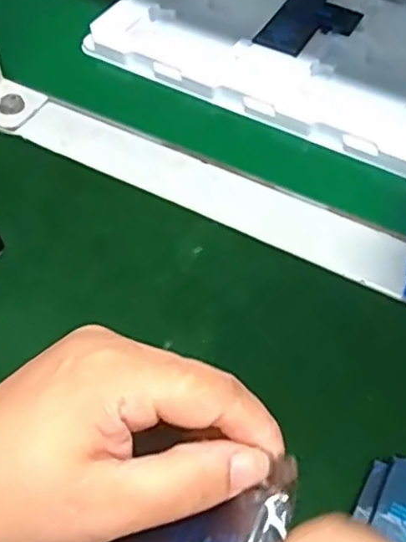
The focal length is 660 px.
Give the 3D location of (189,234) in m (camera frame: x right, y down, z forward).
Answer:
(-0.008, -0.021, 0.383)

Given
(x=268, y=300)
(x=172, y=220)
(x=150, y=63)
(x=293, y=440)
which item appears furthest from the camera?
(x=150, y=63)

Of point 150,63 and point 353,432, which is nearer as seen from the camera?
point 353,432

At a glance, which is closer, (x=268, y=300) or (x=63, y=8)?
(x=268, y=300)

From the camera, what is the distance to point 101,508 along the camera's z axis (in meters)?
0.195

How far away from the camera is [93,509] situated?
0.639 feet

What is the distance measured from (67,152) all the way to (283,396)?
20.7cm

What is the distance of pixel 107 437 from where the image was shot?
203 mm

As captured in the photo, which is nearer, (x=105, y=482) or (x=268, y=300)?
(x=105, y=482)

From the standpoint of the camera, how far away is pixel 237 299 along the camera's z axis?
35.7 cm

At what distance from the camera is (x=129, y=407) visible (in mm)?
203

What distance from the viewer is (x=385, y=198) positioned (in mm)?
431

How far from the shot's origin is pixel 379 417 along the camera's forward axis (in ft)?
1.067

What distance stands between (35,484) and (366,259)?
242 mm

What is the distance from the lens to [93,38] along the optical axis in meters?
0.492

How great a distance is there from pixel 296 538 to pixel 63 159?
28.4 centimetres

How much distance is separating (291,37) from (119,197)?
0.665 ft

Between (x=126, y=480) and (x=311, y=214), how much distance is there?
24.1 cm

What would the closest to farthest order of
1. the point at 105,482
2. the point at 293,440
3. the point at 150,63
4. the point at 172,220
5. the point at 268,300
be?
the point at 105,482 → the point at 293,440 → the point at 268,300 → the point at 172,220 → the point at 150,63

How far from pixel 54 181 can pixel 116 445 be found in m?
0.231

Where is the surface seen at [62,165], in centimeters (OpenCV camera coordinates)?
(-8.8, -6.7, 41.1)

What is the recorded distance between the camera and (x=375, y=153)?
421 millimetres

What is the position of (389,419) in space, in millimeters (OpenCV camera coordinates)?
(92, 73, 325)
